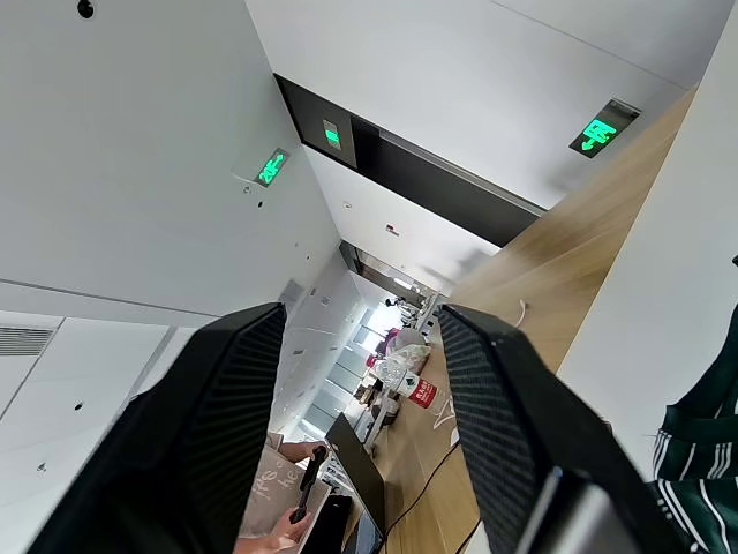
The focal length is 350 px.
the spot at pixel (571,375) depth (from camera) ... 398 millimetres
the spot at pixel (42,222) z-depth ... 1543 millimetres
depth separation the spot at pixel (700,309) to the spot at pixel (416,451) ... 557 millimetres
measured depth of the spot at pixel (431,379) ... 1177 millimetres
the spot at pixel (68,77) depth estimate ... 1389 millimetres
